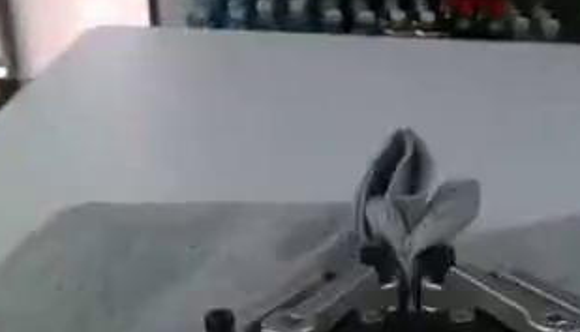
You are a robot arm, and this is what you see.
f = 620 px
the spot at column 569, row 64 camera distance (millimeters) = 558
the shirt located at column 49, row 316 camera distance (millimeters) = 287
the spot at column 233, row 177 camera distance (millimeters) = 391
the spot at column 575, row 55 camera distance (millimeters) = 577
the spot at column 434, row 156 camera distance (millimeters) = 413
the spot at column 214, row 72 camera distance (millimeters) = 530
